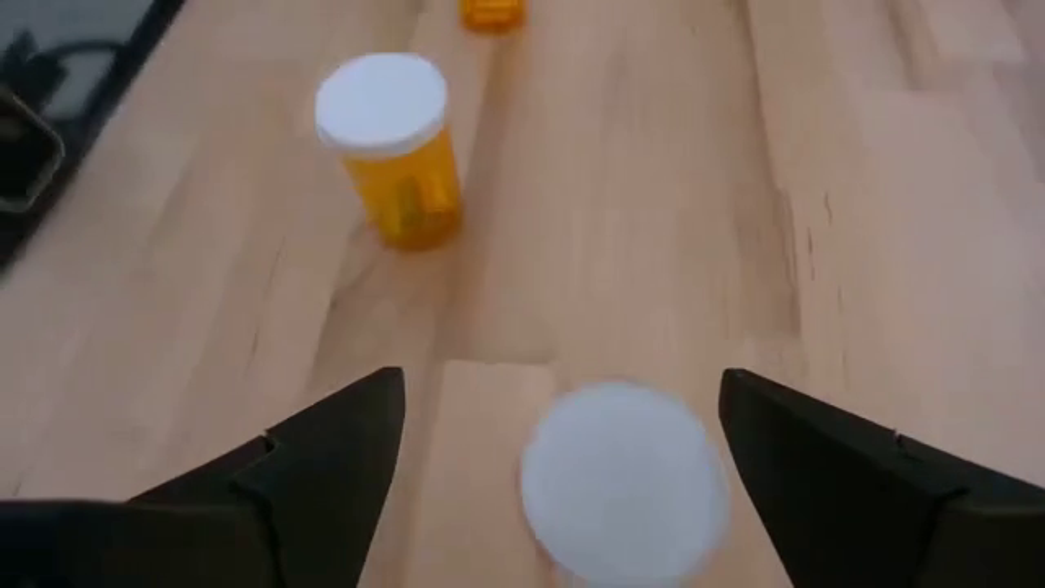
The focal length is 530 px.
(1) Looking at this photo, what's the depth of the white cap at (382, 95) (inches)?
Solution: The camera is 6.8 inches from the white cap at (382, 95).
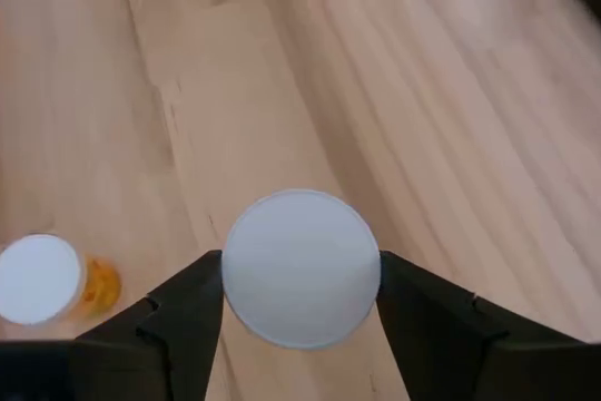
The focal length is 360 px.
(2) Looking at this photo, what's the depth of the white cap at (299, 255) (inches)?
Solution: The camera is 3.7 inches from the white cap at (299, 255).
